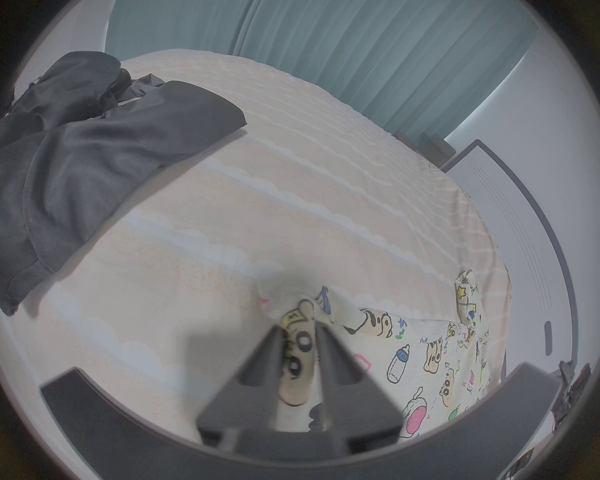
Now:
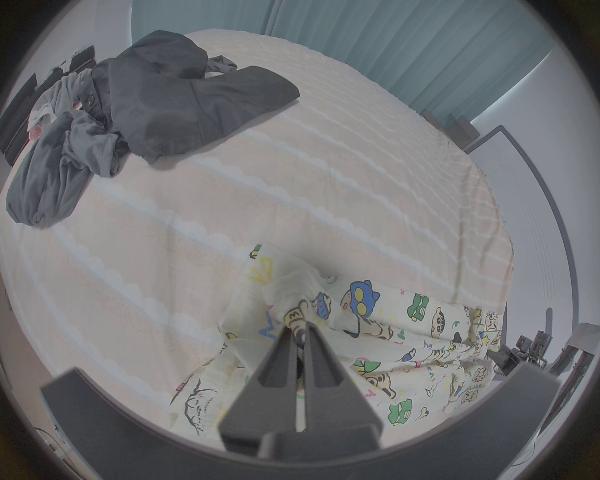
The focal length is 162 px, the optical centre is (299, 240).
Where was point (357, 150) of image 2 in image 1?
[343, 214]
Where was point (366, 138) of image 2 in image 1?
[352, 186]
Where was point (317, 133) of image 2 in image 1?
[270, 193]
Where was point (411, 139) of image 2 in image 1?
[398, 171]
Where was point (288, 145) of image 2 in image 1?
[207, 239]
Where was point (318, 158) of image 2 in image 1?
[271, 259]
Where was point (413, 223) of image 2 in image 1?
[425, 321]
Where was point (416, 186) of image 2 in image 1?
[420, 247]
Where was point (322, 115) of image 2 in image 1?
[283, 153]
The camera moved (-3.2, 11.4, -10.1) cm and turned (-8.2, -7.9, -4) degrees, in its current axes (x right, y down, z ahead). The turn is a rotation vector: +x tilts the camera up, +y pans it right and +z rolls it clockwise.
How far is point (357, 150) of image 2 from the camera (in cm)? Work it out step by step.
Same point in image 1: (343, 214)
Lens distortion: too large to triangulate
Estimated depth ≈ 25.9 cm
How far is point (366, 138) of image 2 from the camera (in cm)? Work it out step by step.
Same point in image 1: (352, 186)
Lens distortion: too large to triangulate
Estimated depth ≈ 29.0 cm
